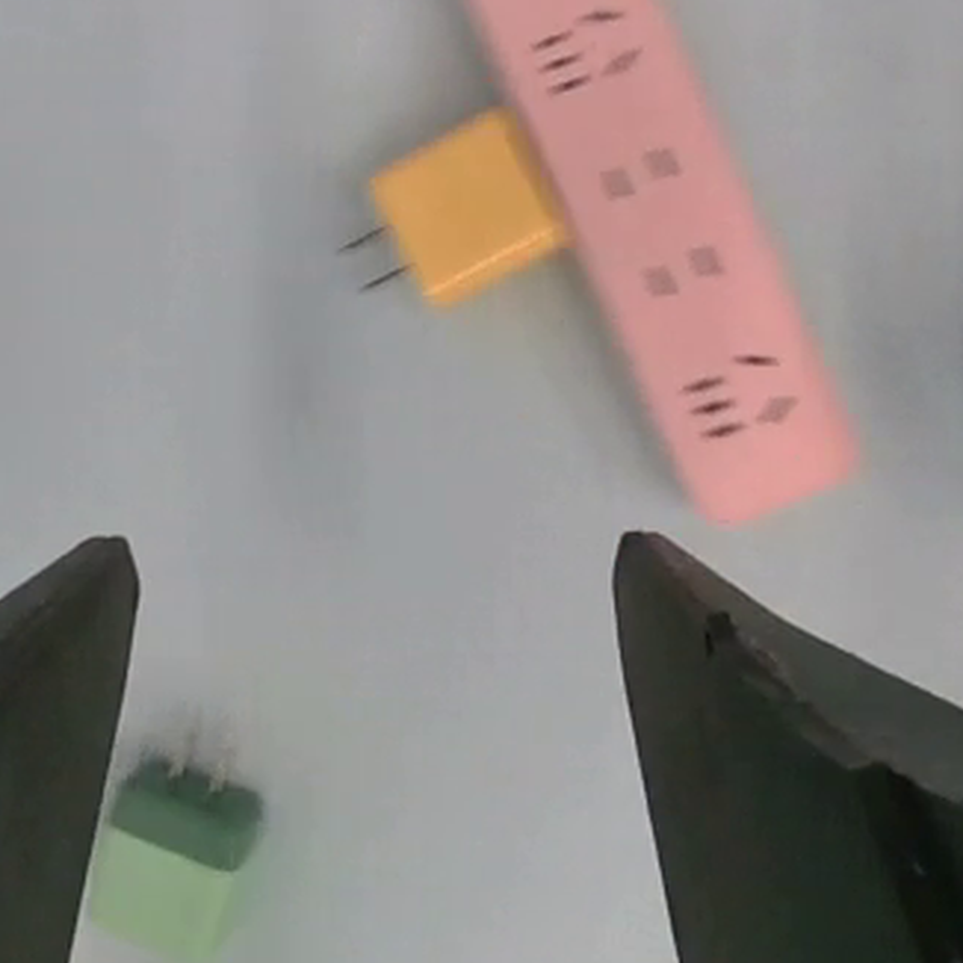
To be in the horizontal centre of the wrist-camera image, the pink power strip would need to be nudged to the left.
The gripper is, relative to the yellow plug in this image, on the left.
